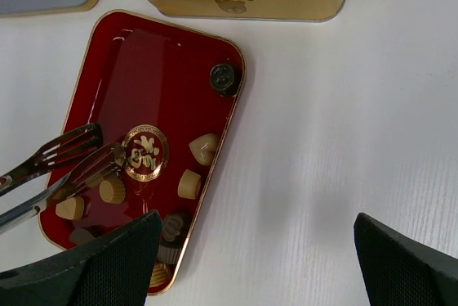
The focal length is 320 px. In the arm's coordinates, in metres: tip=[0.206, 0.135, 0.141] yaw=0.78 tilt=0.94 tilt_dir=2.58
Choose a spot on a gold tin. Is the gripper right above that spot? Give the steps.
Gold tin: at (287, 2)
Where the gripper would land: (303, 207)
Gap right in the image ~ -0.006 m
Gap up in the image ~ 0.159 m
Image right, in the arm's axes = (cos(yaw), sin(yaw)) = (cos(0.78), sin(0.78)) = (0.711, 0.703)
Image up, in the arm's axes = (-sin(yaw), cos(yaw)) = (-0.703, 0.711)
Move = gap right * image right + gap up * image up = -0.006 * (0.711, 0.703) + 0.159 * (-0.703, 0.711) = (-0.116, 0.109) m
New position = tip + move = (0.206, 0.135) + (-0.116, 0.109) = (0.090, 0.244) m
Length of the move = sqrt((-0.116)**2 + 0.109**2) = 0.159 m
Lined up (within 0.02 m)? 0.159 >= 0.02, so no
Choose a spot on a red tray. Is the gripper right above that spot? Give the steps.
Red tray: at (145, 71)
Where the gripper would land: (303, 207)
Gap right in the image ~ -0.153 m
Gap up in the image ~ 0.129 m
Image right, in the arm's axes = (cos(yaw), sin(yaw)) = (cos(0.78), sin(0.78)) = (0.711, 0.703)
Image up, in the arm's axes = (-sin(yaw), cos(yaw)) = (-0.703, 0.711)
Move = gap right * image right + gap up * image up = -0.153 * (0.711, 0.703) + 0.129 * (-0.703, 0.711) = (-0.199, -0.016) m
New position = tip + move = (0.206, 0.135) + (-0.199, -0.016) = (0.007, 0.119) m
Length of the move = sqrt((-0.199)**2 + (-0.016)**2) = 0.200 m
Lined up (within 0.02 m)? 0.200 >= 0.02, so no
